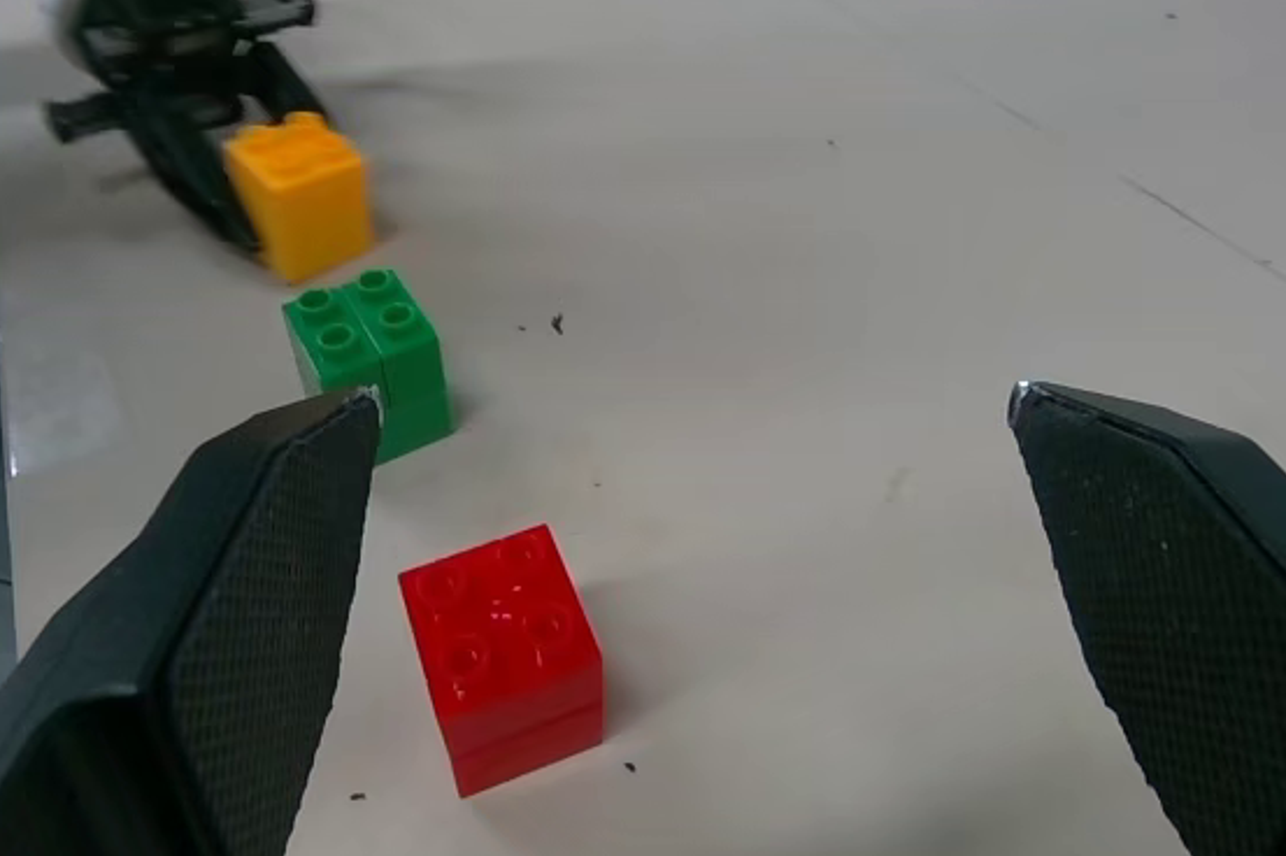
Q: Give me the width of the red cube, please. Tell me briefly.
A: I'd put it at 2.9 cm.
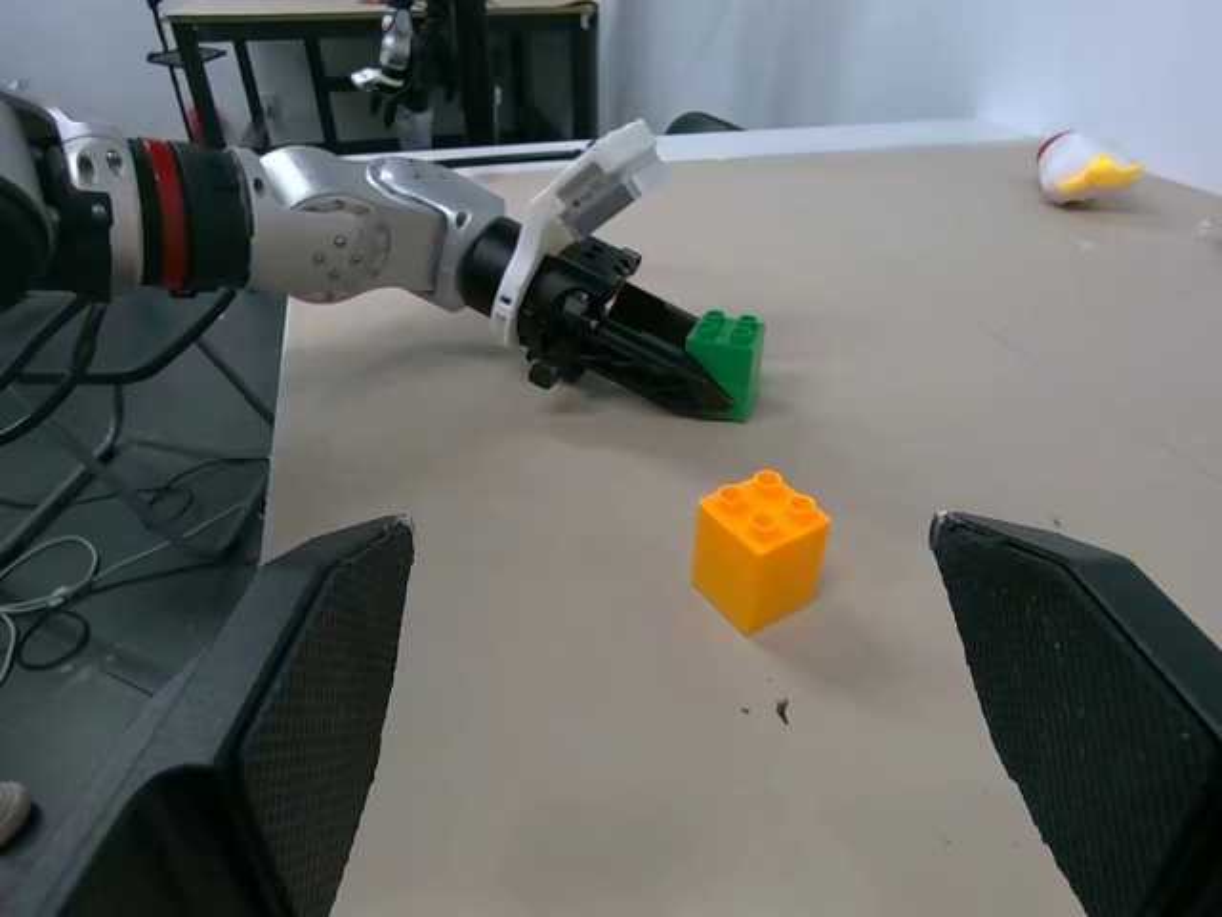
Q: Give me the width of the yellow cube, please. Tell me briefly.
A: I'd put it at 5.1 cm.
